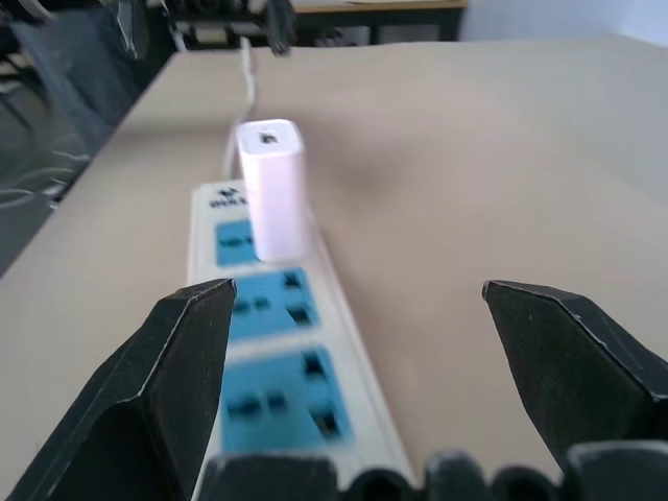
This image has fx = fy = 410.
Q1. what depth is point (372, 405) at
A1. Approximately 137 mm.

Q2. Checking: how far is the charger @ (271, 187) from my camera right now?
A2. Approximately 166 mm.

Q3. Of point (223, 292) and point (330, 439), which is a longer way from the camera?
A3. Point (330, 439).

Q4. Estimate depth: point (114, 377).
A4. Approximately 61 mm.

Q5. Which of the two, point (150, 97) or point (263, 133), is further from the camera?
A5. Point (150, 97).

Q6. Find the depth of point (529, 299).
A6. Approximately 84 mm.

